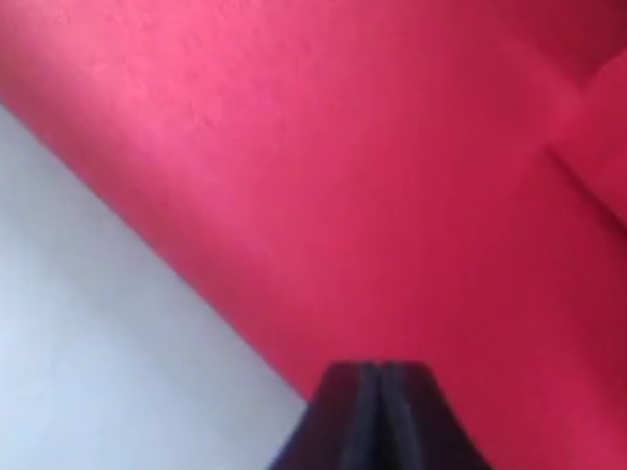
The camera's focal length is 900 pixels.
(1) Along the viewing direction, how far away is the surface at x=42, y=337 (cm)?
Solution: 19 cm
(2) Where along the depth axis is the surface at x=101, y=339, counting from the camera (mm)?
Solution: 192 mm
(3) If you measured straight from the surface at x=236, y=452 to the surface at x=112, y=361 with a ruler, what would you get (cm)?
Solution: 3 cm
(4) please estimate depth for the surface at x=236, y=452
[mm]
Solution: 185 mm
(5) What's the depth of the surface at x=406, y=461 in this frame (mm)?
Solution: 90 mm
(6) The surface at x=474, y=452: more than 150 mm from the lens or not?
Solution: No
